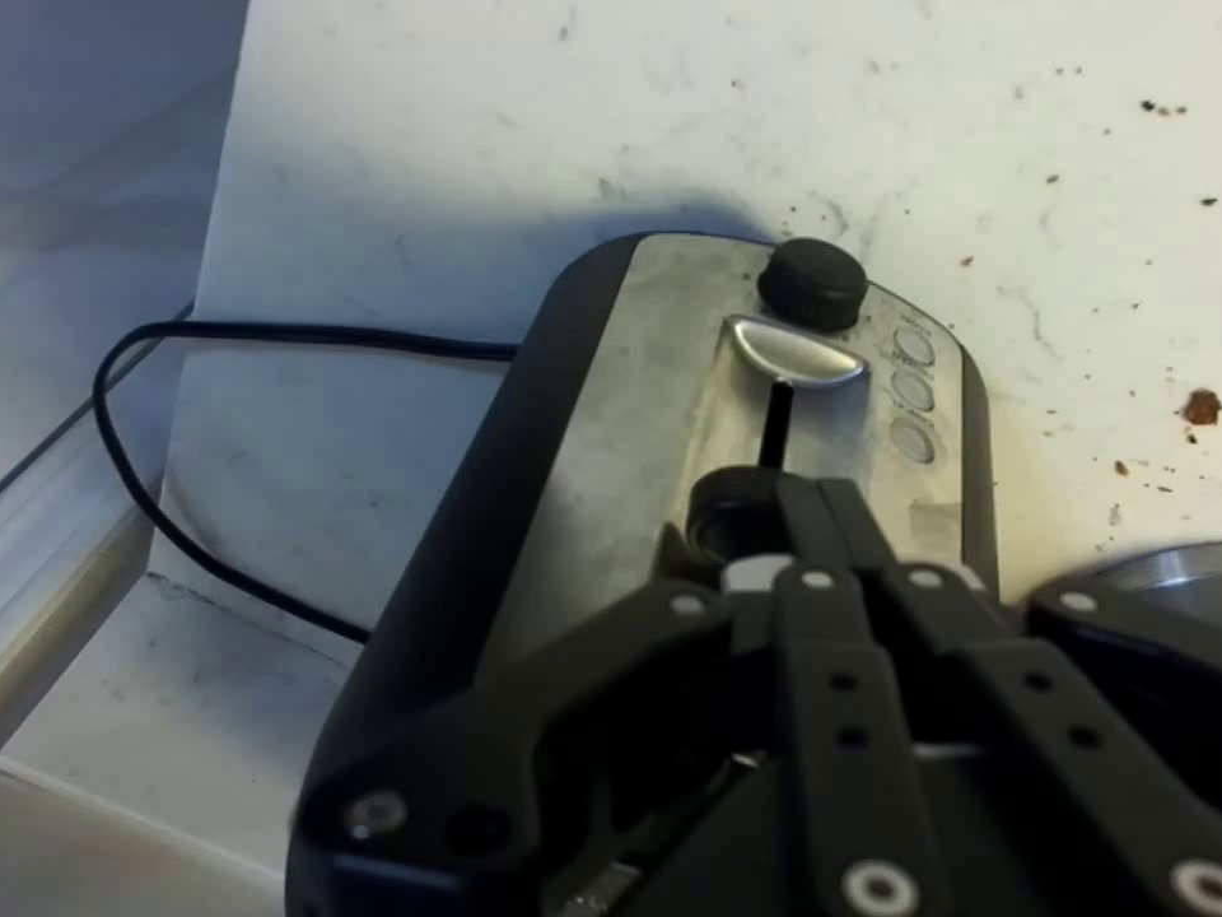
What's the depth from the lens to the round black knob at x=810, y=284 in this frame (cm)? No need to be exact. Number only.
24

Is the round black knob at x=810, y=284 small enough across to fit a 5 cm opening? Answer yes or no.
Yes

